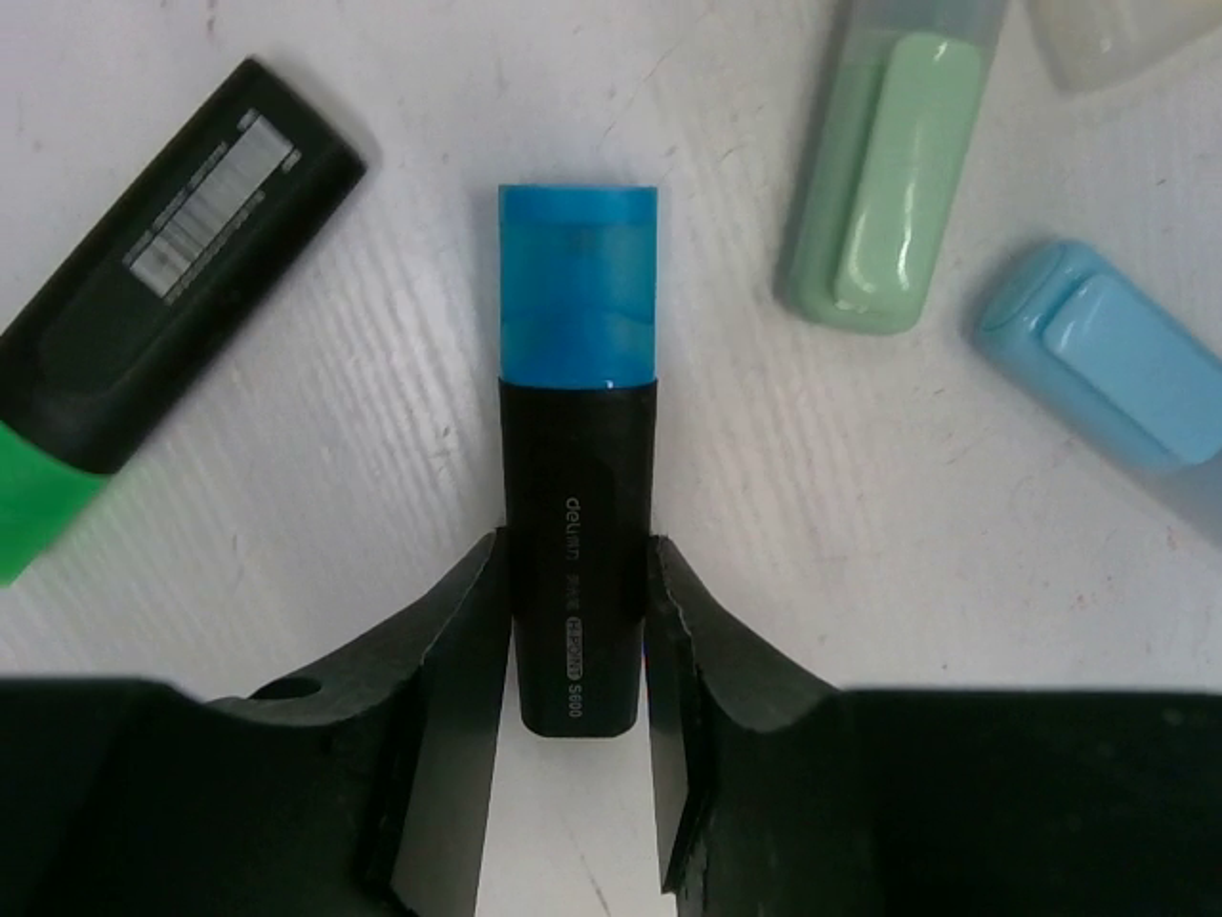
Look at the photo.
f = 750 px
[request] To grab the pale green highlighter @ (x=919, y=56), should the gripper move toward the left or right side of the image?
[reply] right
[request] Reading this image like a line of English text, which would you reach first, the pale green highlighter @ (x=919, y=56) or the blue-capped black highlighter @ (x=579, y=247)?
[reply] the blue-capped black highlighter
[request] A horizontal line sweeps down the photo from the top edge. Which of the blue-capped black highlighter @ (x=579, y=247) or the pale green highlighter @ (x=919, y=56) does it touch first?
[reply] the pale green highlighter
